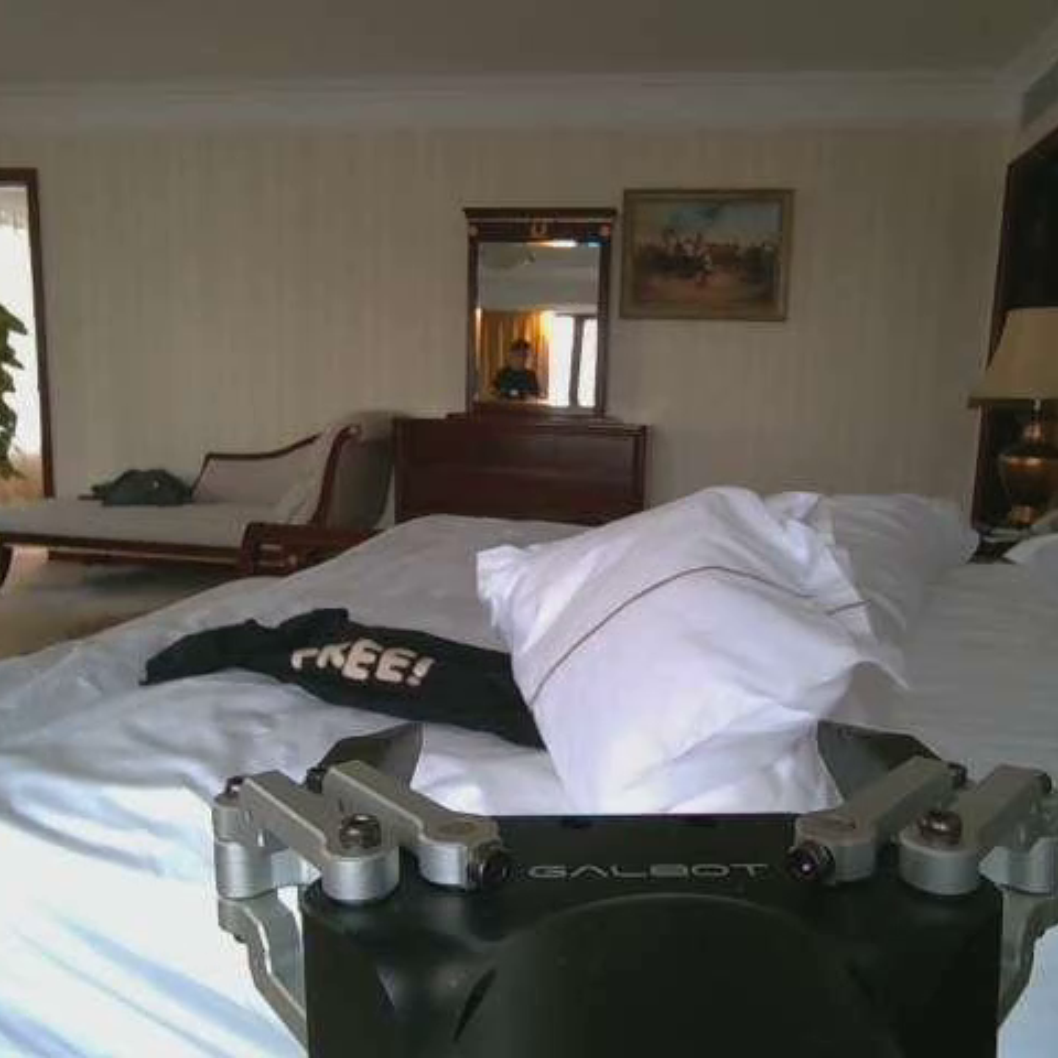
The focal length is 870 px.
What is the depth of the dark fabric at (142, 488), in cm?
421.5
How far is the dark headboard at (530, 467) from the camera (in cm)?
393.4
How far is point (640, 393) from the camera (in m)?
4.187
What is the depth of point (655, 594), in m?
0.750
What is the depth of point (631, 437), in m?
3.778
